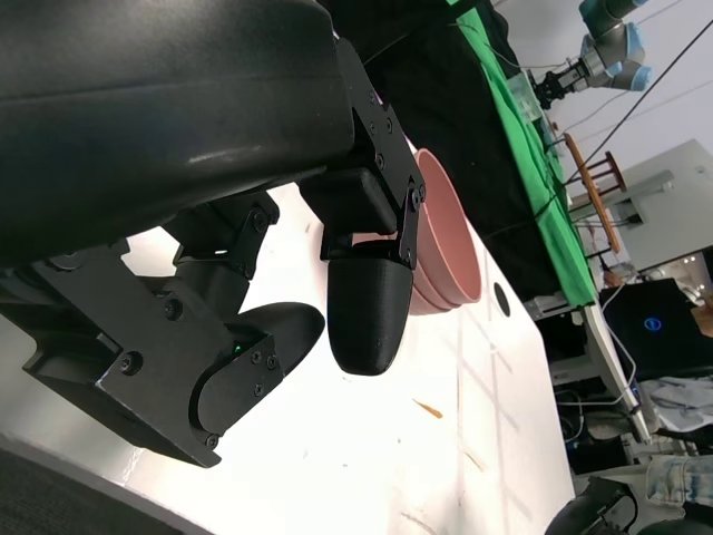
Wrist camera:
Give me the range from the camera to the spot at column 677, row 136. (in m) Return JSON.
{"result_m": 2.118}
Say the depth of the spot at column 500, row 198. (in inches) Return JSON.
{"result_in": 41.5}
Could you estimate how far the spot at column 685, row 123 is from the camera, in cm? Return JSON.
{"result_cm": 208.1}
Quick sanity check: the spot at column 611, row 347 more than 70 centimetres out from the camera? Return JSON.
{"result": true}
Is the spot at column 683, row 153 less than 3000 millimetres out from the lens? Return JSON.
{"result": true}
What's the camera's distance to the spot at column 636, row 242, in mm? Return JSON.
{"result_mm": 1539}
